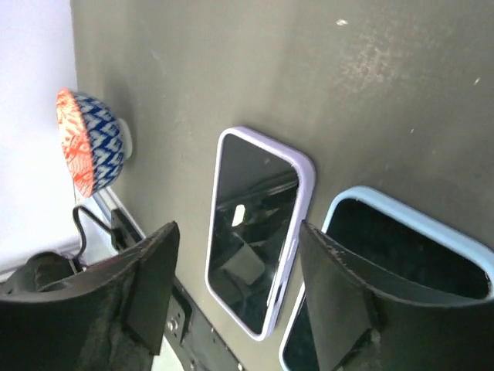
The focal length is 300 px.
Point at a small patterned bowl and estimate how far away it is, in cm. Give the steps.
Position in the image: (96, 141)
Endpoints: (87, 94), (105, 186)
Apparent size = sqrt((105 - 87)**2 + (186 - 94)**2) = 94 px
True size ~ 9.6 cm
Depth = focal length * true size / apparent size = 300 * 9.6 / 94 = 30.6 cm
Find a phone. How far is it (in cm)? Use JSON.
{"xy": [265, 179], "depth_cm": 18.6}
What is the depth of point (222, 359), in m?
0.302
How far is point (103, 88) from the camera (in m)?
0.379
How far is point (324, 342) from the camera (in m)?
0.105
